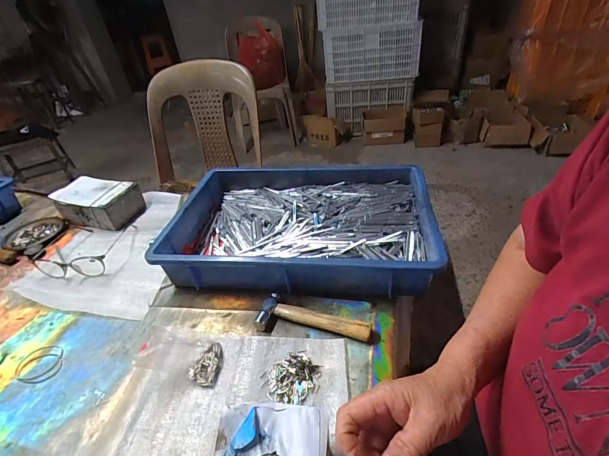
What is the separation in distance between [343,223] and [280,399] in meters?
0.29

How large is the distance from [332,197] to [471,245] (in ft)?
2.82

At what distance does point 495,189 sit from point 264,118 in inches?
60.07

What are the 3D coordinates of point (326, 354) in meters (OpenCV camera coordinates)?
(0.028, 0.161, 0.417)

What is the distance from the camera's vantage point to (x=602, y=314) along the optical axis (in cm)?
19.1

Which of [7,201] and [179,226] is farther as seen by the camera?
[7,201]

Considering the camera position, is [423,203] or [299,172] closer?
[423,203]

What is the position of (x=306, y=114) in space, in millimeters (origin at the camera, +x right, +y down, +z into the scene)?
(10, -687, 1981)

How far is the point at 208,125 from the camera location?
40.37 inches

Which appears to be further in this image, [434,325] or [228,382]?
[434,325]

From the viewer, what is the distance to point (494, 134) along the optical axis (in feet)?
5.49

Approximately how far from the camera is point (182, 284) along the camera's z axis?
1.734 ft

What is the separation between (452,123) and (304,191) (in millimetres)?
1430

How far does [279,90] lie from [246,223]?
1.41 m

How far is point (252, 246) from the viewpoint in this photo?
0.57 m

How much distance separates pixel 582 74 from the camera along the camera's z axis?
154.1cm

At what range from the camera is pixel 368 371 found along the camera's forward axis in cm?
39.5

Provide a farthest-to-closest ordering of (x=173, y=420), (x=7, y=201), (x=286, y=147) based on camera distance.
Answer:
(x=286, y=147) → (x=7, y=201) → (x=173, y=420)

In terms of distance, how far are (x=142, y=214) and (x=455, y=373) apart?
660mm

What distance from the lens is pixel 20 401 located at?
399 mm

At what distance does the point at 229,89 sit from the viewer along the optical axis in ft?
3.14

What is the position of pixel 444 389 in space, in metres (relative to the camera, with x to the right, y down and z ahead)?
(0.108, 0.125, 0.254)

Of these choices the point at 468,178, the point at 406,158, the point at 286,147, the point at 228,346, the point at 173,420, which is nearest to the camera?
the point at 173,420
